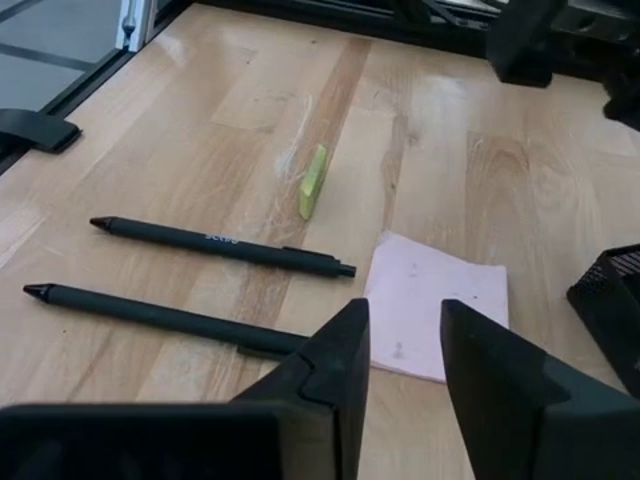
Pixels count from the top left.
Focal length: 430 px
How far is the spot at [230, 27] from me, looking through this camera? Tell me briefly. 41.0 cm, roughly.
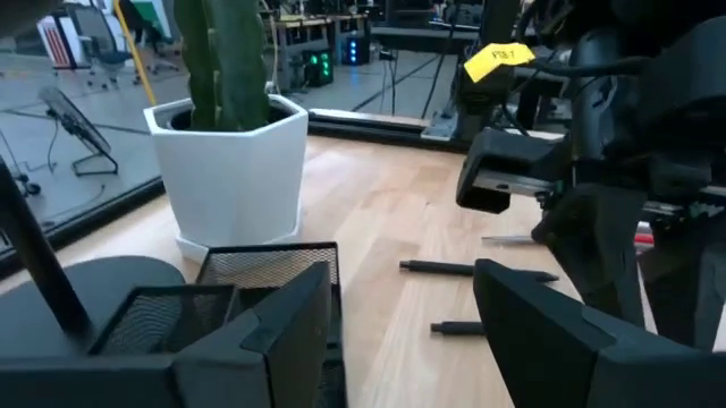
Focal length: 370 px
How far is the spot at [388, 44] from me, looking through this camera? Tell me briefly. 127.0 cm, roughly.
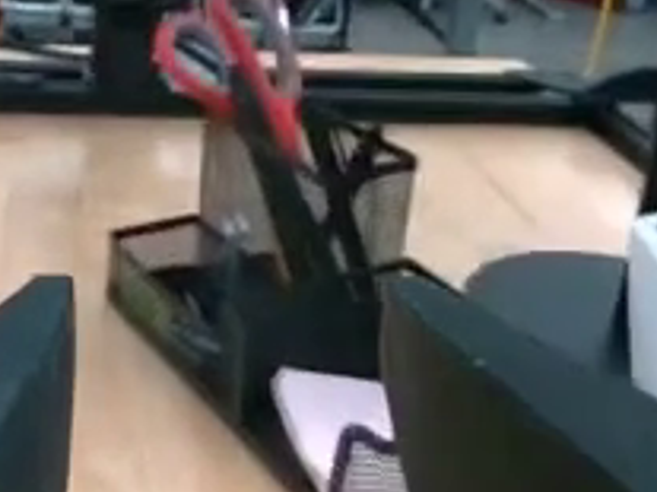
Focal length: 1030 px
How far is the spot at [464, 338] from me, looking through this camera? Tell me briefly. 9.2 cm, roughly.
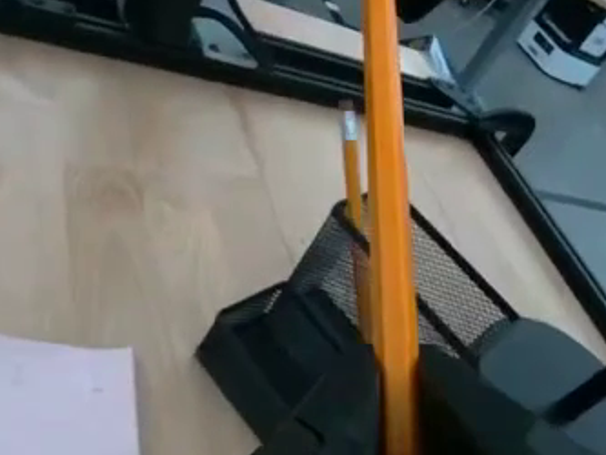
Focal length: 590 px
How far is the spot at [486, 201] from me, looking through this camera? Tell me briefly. 58.8 cm, roughly.
